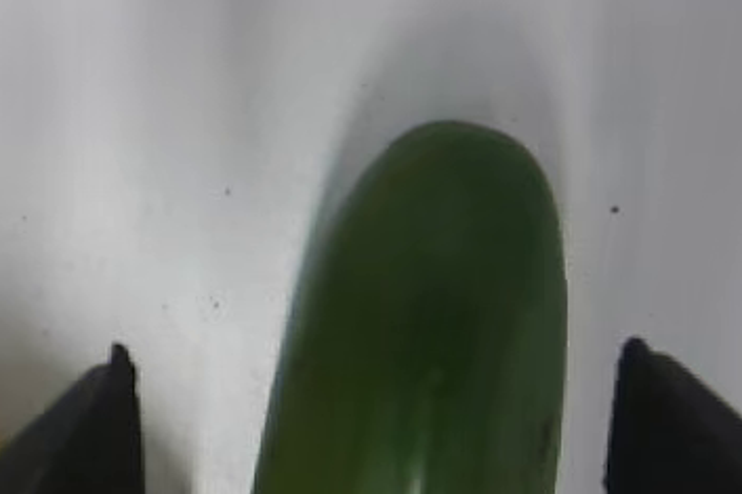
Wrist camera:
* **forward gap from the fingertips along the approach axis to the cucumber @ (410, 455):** 0.01 m
